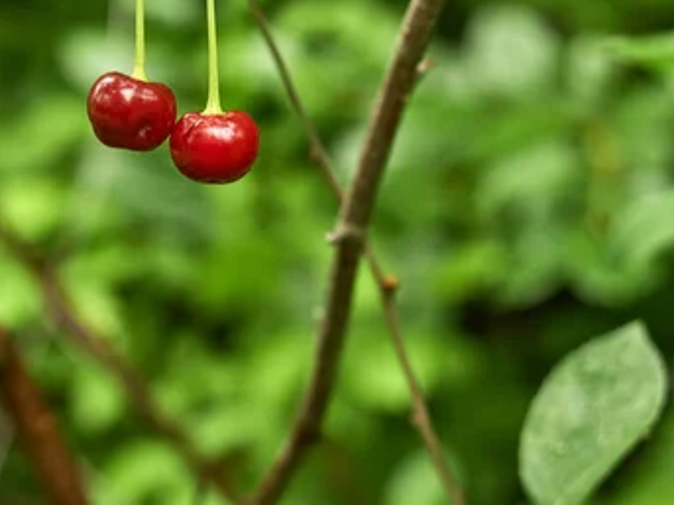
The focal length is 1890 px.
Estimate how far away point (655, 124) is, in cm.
76.1
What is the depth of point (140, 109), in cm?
37.0
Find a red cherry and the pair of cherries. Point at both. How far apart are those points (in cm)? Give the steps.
Red cherry: at (130, 111), depth ≈ 37.0 cm
Pair of cherries: at (160, 122), depth ≈ 37.3 cm
Difference in the image plane ≈ 0.6 cm
Depth difference = 37.3 - 37.0 = 0.3 cm
Straight-line distance = √(difference in the image plane² + depth difference²) = √(0.6² + 0.3²) = 0.7 cm
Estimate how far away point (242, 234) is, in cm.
81.3
